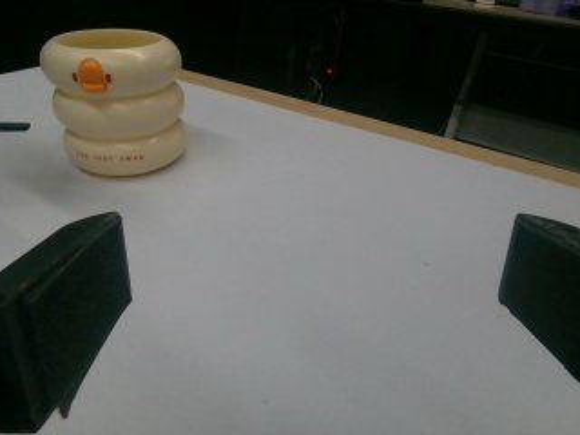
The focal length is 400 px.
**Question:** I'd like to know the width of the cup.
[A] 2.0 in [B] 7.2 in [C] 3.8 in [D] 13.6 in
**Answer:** C

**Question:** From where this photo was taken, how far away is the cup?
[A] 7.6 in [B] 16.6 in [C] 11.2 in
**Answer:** C

